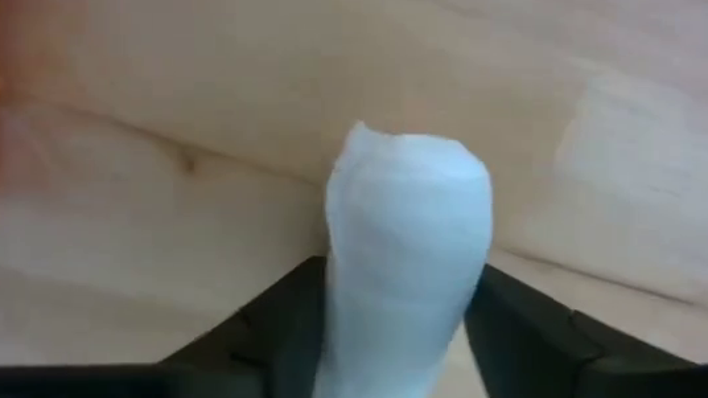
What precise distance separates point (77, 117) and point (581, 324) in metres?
0.116

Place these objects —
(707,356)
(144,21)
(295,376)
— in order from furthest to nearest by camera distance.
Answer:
(707,356)
(144,21)
(295,376)

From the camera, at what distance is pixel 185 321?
0.123 meters

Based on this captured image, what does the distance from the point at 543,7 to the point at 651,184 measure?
0.185 ft

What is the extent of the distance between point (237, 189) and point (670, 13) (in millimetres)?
112

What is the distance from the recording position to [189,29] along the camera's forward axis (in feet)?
0.326

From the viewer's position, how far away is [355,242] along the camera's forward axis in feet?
0.288

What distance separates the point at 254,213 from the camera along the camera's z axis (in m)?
0.114

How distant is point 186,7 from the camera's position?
98mm

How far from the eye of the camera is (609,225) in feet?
0.387

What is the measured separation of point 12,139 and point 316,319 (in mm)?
85

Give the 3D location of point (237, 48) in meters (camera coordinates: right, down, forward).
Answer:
(-0.027, -0.035, 0.101)

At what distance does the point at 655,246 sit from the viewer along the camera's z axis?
0.396 ft

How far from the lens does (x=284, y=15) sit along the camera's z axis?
0.099 m

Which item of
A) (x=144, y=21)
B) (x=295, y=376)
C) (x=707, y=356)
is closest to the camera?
(x=295, y=376)

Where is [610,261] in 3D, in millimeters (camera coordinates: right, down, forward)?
(75, 18, 122)

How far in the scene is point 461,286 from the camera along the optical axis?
0.090 metres

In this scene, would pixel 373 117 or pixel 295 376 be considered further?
pixel 373 117

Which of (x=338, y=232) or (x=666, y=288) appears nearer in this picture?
(x=338, y=232)

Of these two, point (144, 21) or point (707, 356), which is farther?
point (707, 356)

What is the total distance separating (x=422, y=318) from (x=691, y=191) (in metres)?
0.086

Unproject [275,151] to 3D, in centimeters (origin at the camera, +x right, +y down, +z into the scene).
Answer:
(-2.0, -1.2, 10.9)

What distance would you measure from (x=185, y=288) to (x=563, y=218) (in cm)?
10.6
